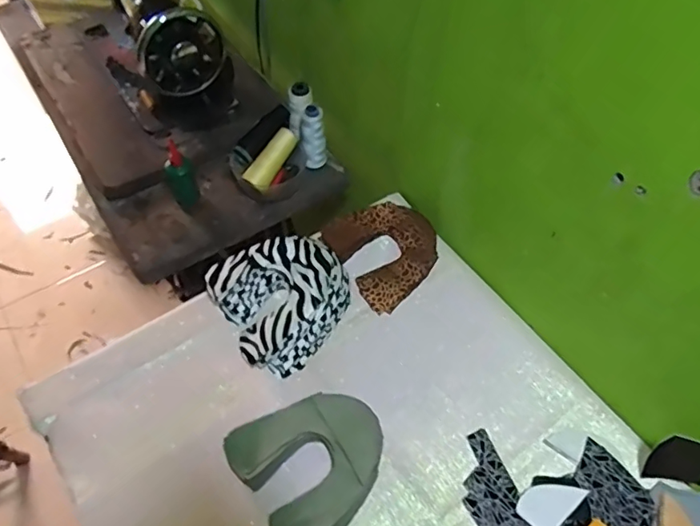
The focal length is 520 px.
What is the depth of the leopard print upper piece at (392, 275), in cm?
80.5
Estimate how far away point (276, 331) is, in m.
0.693
